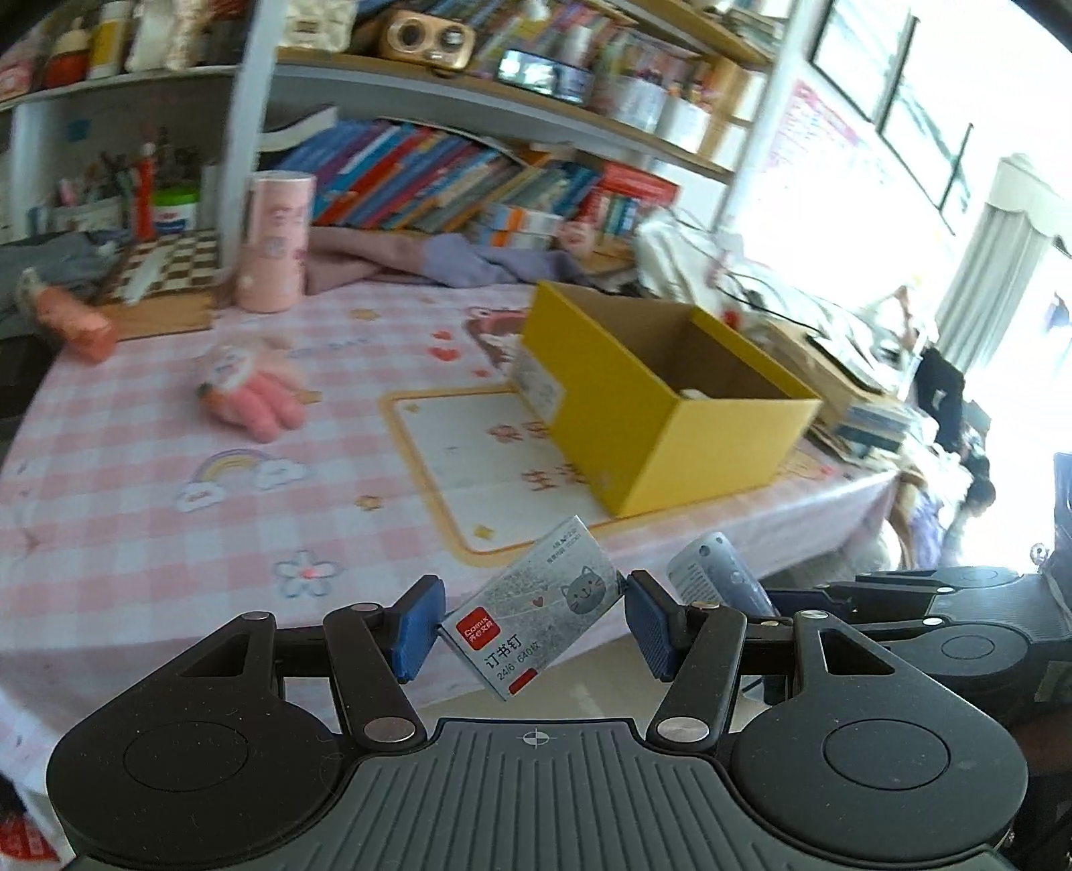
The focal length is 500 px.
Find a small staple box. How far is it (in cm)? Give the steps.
Position in the image: (533, 620)
Edges: (471, 664), (599, 548)
Size in pixels = sqrt((599 - 471)^2 + (664 - 548)^2) = 173 px
Real size ≈ 4.8 cm
Depth = focal length * real size / size in pixels = 500 * 4.8 / 173 = 13.9 cm
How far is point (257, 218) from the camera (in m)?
0.430
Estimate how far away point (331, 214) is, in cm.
68.4
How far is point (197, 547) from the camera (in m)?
0.256
